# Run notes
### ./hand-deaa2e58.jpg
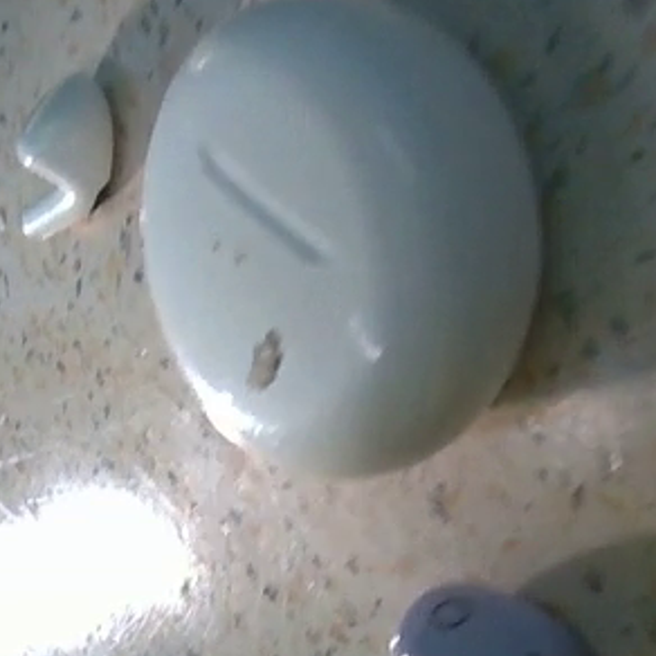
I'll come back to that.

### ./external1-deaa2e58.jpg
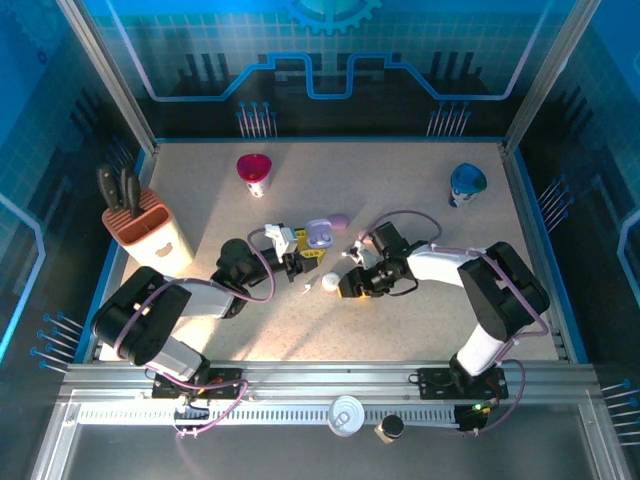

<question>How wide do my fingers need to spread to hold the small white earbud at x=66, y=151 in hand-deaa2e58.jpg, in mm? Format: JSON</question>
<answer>{"estimate_mm": 14}</answer>
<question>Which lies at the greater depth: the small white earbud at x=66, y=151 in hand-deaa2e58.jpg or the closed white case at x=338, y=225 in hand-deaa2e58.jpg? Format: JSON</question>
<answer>{"estimate": "small white earbud"}</answer>
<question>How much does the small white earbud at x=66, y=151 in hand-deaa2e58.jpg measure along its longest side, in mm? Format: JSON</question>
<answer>{"estimate_mm": 24}</answer>
